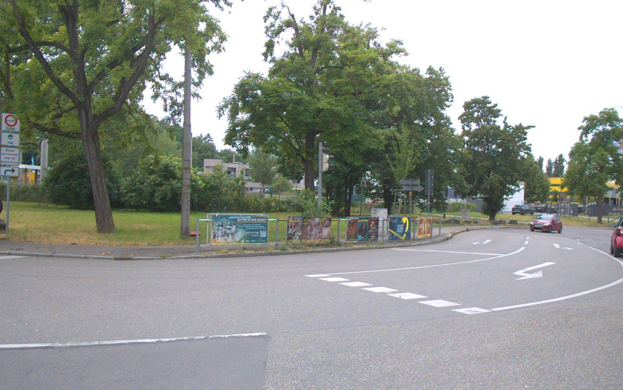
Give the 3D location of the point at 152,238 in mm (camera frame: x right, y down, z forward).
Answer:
(-5381, 1422, 18618)

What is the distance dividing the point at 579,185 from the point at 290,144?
161 feet

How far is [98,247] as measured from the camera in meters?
17.1

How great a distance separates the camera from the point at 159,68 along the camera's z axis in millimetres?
22654

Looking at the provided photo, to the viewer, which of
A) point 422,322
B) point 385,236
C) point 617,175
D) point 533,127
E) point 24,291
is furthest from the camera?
point 617,175

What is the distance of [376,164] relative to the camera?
39.3 m

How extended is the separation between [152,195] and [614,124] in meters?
52.3

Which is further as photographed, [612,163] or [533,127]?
[612,163]

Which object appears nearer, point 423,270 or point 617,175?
point 423,270

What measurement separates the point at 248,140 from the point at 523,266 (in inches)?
572

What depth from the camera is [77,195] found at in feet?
126

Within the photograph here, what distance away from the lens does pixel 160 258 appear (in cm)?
1590

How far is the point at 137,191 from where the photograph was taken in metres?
37.5

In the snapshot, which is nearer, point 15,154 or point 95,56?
point 95,56

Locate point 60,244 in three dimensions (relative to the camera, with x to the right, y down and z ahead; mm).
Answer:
(-8005, 1499, 17614)

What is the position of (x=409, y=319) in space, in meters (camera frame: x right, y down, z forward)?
(1.30, 1.56, 7.19)

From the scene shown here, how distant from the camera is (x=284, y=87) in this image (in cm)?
2273

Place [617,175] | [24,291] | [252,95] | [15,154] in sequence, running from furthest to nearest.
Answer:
[617,175] > [252,95] > [15,154] > [24,291]

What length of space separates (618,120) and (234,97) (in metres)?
55.7

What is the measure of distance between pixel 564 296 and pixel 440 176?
34394 millimetres

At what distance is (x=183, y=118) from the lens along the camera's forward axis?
23368 millimetres

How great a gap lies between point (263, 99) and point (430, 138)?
27.8 meters

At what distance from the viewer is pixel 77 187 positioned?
37907mm
